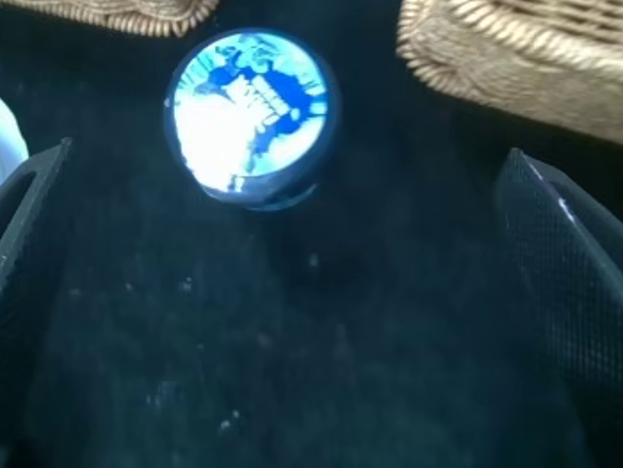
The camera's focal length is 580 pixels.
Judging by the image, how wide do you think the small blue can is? ~1.7 inches
